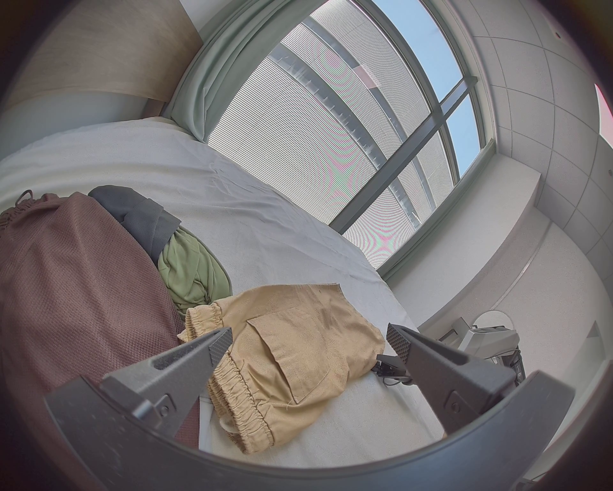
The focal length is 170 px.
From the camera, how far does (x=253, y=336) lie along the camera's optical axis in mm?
182

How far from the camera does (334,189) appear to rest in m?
1.383

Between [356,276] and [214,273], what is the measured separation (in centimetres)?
73.5

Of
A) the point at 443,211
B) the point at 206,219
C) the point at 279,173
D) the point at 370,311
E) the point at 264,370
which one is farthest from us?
the point at 443,211

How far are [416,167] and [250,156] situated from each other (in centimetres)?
153.5

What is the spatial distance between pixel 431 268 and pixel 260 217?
2.092 metres

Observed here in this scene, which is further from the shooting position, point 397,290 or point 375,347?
point 397,290

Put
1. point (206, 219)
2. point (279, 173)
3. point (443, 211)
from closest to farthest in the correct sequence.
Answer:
point (206, 219)
point (279, 173)
point (443, 211)

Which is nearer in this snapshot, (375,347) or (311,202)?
(375,347)

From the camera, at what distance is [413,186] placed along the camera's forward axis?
150.2 centimetres

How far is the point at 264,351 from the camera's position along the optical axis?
17.6cm

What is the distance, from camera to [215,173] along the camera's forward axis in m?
0.548

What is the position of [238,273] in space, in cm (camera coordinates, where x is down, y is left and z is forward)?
(5.0, 12.8, 29.4)

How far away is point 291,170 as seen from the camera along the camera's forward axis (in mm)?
1160

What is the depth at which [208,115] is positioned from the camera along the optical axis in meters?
0.681

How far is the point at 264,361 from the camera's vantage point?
0.540 feet

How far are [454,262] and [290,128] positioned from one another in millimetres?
2156

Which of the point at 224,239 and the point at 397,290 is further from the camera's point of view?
the point at 397,290

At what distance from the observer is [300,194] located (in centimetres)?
131.3

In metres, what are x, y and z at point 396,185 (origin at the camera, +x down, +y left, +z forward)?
(-0.596, -0.874, 1.436)

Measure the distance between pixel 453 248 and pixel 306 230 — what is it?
6.254 feet

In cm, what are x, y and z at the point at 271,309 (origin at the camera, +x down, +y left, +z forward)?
(10.0, 5.5, 24.9)

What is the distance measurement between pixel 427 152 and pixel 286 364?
203.3 centimetres
